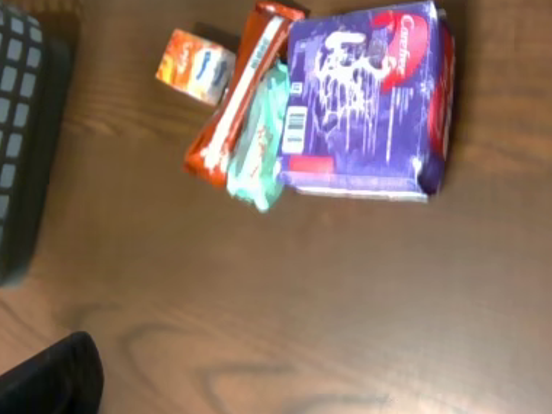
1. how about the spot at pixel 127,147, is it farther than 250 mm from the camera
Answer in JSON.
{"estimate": true}
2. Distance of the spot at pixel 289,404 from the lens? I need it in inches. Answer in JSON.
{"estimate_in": 15.5}
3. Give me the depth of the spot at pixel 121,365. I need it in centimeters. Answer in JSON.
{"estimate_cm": 51.2}
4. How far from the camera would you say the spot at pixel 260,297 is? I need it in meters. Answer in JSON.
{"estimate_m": 0.420}
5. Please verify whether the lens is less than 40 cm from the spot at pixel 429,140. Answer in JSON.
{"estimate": true}
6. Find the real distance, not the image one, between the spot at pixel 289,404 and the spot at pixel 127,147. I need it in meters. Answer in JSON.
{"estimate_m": 0.327}
